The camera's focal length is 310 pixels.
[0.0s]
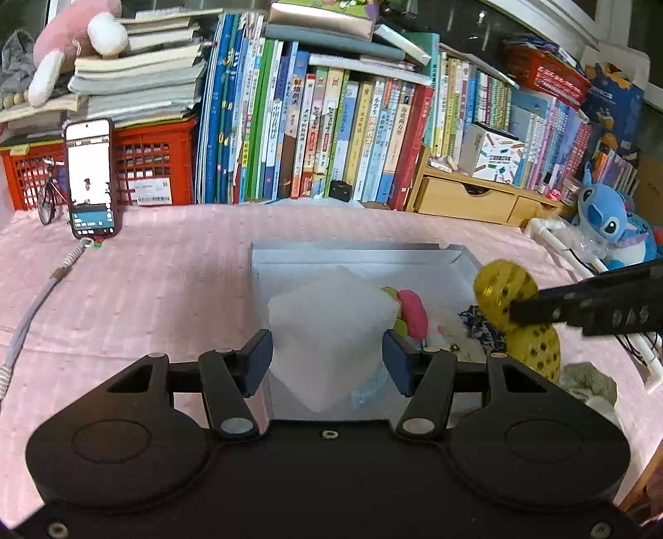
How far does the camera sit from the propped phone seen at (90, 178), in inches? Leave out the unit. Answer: 12.1
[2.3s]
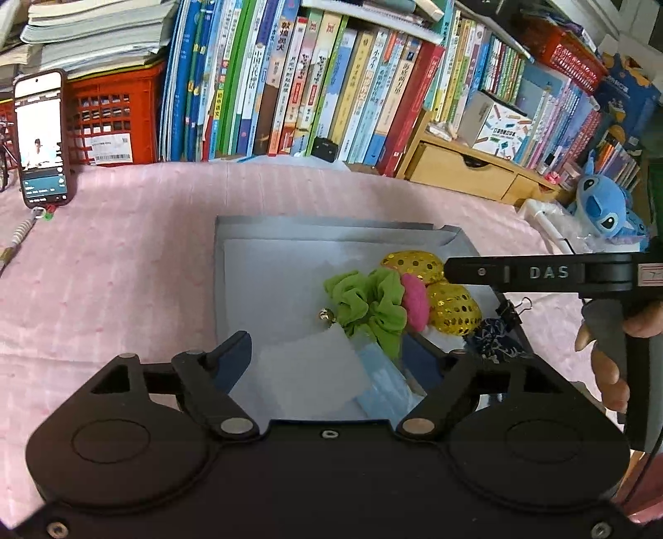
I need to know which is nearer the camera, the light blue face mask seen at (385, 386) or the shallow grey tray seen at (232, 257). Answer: light blue face mask
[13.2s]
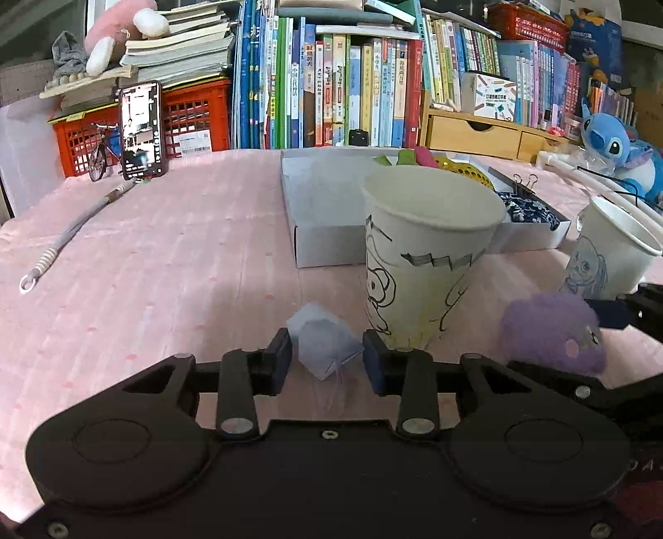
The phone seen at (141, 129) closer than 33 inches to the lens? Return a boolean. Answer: true
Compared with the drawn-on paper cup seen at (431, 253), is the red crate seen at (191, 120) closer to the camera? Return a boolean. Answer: false
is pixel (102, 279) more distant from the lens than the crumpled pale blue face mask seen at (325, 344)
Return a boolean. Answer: true
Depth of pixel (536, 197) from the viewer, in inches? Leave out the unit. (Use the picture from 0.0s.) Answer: 22.5
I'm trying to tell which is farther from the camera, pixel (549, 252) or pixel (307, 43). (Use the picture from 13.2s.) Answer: pixel (307, 43)
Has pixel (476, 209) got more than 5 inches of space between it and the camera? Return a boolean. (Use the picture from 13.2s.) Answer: true
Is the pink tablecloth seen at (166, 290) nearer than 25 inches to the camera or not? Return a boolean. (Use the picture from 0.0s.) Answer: true
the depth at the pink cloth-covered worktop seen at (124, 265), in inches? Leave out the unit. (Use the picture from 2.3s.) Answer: 9.5
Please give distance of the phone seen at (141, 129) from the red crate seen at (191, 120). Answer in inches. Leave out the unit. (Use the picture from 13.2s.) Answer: 3.7
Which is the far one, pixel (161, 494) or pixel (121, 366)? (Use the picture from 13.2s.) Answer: pixel (121, 366)
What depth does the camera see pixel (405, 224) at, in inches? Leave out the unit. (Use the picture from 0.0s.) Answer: 19.8
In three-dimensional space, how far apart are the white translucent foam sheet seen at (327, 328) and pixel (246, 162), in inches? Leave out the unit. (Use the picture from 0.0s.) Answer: 15.0
